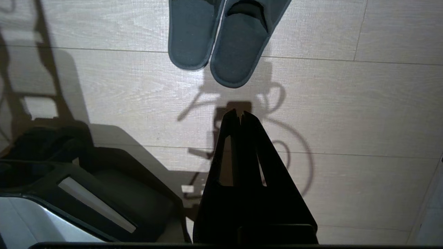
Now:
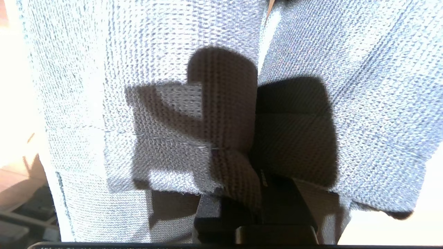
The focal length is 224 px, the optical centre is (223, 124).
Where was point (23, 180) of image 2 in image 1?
[5, 146]
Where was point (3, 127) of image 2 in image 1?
out of view
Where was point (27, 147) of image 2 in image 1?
out of view
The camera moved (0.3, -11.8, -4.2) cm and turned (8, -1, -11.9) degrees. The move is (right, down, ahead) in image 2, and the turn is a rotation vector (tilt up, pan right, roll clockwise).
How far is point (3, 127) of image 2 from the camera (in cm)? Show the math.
In image 1: out of view, so can't triangulate
Estimated depth: about 51.1 cm
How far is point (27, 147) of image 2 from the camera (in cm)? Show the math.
In image 1: out of view, so can't triangulate
Estimated depth: about 51.7 cm
